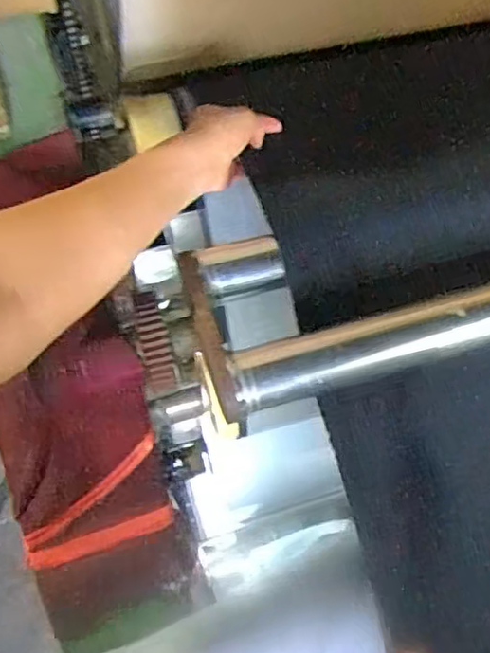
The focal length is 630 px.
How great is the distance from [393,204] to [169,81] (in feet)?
1.091

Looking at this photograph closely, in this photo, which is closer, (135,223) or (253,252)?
(135,223)

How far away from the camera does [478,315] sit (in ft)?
1.663

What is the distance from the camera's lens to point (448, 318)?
501 mm

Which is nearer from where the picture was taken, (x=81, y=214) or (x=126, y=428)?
(x=81, y=214)

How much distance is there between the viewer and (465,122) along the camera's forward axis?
0.732m

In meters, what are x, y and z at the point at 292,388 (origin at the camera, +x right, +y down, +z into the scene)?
(0.036, 0.046, 0.478)

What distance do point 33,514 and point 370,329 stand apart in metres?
0.317

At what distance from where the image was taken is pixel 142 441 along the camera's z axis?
0.549 m

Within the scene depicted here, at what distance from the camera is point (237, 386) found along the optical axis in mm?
461

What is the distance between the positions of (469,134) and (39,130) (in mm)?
495

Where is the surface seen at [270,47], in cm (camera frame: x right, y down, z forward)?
(3.2, -35.0, 78.4)

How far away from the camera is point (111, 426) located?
527mm

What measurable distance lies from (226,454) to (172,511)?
405 mm

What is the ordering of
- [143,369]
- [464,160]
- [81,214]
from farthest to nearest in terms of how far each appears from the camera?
[464,160] → [143,369] → [81,214]

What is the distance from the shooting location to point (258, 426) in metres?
0.958

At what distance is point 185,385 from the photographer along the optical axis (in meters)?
0.925

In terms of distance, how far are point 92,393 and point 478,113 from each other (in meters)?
0.538

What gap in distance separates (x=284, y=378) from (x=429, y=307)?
0.437ft

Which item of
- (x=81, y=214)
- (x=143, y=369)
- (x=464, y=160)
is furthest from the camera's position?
(x=464, y=160)

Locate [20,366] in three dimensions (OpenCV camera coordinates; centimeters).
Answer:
(-14.2, 2.5, 40.3)

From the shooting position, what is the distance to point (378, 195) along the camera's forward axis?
2.514 feet

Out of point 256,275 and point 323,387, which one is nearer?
point 323,387
